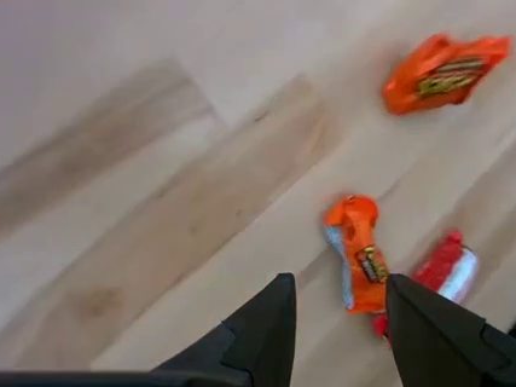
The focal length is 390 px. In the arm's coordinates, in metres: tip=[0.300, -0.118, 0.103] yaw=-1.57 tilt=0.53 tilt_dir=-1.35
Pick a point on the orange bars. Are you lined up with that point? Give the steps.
Orange bars: pixel (358, 252)
Where the gripper would land: (225, 217)
Gap right in the image: about 0.067 m
Gap up in the image: about -0.023 m
Image right, in the arm's axes = (cos(yaw), sin(yaw)) = (cos(-1.57), sin(-1.57)) = (0.001, -1.000)
Image up, in the arm's axes = (-sin(yaw), cos(yaw)) = (1.000, 0.001)
Move = gap right * image right + gap up * image up = 0.067 * (0.001, -1.000) + (-0.023) * (1.000, 0.001) = (-0.023, -0.067) m
Goal = tip + move = (0.300, -0.118) + (-0.023, -0.067) = (0.277, -0.185) m
Length of the move = sqrt((-0.023)^2 + (-0.067)^2) = 0.071 m
Lined up (within 0.02 m)? 0.071 >= 0.02, so no
